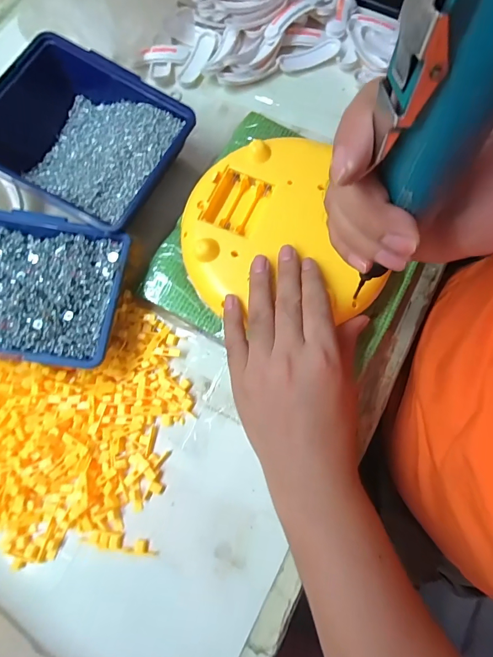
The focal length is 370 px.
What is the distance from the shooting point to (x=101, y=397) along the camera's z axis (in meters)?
0.33

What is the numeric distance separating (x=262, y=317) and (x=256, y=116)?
9.51 inches

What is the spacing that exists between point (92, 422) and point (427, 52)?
321 mm

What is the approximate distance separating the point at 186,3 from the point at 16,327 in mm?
403

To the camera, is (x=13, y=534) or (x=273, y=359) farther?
(x=13, y=534)

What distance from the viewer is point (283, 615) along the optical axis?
11.38 inches

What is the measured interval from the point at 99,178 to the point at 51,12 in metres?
0.19

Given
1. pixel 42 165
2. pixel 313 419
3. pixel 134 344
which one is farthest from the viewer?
pixel 42 165

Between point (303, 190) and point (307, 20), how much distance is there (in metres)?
0.25

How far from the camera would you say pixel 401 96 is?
0.12 m

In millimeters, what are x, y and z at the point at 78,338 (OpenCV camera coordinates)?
(-136, 7, 315)

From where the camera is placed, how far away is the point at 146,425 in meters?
0.33

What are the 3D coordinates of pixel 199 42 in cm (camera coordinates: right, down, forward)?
(-5.2, -32.9, 41.5)

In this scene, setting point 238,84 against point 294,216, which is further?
point 238,84

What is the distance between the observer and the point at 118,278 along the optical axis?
322mm

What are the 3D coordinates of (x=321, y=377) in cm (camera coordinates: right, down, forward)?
(4.9, 3.1, 24.2)

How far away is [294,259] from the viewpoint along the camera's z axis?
0.28 meters

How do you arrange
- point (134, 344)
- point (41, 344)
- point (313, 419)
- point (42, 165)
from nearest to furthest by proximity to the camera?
point (313, 419), point (41, 344), point (134, 344), point (42, 165)

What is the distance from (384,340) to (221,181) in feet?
0.65

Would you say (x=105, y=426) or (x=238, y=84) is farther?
(x=238, y=84)

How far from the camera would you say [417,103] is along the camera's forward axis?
0.11 metres

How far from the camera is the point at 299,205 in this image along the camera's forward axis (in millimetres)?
310

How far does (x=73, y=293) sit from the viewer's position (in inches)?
12.73
